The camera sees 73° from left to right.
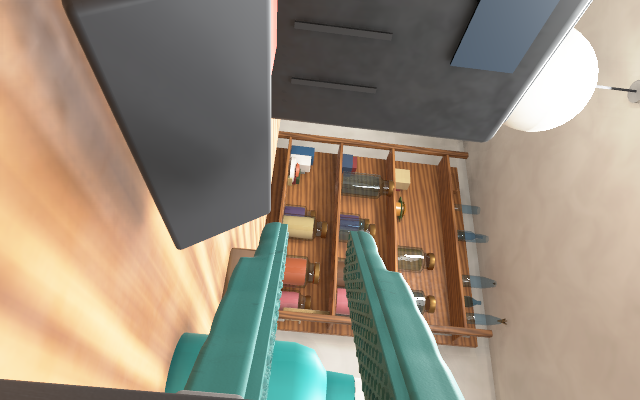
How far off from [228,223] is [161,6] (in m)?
0.144

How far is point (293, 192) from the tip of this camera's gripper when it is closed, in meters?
4.504

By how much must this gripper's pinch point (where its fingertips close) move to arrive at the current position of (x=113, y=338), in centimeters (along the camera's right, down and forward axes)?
(-10.6, 4.8, 2.0)

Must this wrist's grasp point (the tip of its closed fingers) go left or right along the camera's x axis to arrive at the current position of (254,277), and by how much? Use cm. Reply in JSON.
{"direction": "left", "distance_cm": 2.0}

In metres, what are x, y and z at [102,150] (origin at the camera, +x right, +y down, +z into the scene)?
(-0.096, -0.022, 0.191)

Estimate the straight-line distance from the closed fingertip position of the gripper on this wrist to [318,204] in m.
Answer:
4.450

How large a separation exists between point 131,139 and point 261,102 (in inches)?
2.06

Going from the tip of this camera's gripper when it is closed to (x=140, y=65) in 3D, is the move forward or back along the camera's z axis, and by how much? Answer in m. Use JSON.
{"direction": "back", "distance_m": 0.071}

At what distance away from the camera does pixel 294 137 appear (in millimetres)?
4680

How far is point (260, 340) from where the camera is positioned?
0.110 metres

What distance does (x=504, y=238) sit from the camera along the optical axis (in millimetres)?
4185

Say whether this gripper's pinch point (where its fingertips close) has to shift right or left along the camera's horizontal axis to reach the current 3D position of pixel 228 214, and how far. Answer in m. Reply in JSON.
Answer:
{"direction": "left", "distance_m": 0.049}

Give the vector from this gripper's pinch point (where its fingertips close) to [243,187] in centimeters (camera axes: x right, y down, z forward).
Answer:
(-3.8, -3.1, 1.9)

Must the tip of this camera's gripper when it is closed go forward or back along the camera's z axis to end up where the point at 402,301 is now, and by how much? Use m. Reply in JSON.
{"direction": "back", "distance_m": 0.068}

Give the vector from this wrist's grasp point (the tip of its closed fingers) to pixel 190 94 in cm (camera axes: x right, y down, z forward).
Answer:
(-4.5, -6.2, -5.1)

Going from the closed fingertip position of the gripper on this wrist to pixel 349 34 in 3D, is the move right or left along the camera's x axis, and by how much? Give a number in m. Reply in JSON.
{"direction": "right", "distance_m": 0.041}

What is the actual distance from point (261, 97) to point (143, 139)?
0.049 metres

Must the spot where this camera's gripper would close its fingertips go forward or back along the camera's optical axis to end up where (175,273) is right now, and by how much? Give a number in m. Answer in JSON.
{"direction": "forward", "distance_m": 0.129}

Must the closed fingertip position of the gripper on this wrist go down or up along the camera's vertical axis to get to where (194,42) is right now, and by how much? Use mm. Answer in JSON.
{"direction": "up", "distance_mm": 75}

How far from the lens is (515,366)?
3748 millimetres
